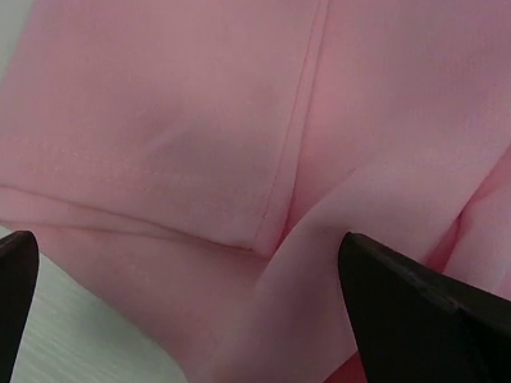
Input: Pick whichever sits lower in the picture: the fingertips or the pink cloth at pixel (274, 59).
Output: The fingertips.
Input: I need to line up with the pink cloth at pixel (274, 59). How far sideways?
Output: Right by 0.03m.
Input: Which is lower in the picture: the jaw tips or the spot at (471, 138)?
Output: The jaw tips.
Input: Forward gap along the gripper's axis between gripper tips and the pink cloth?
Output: About 0.06m.
